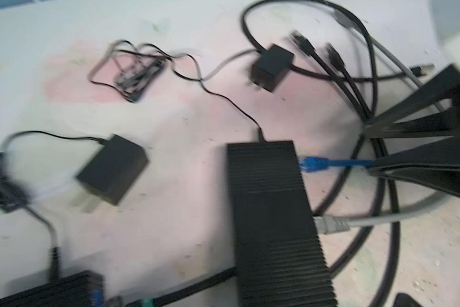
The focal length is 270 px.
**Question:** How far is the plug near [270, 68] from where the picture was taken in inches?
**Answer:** Depth: 12.4 inches.

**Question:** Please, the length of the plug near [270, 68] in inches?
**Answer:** 2.2 inches end to end.

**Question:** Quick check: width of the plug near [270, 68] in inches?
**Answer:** It's about 1.4 inches across.

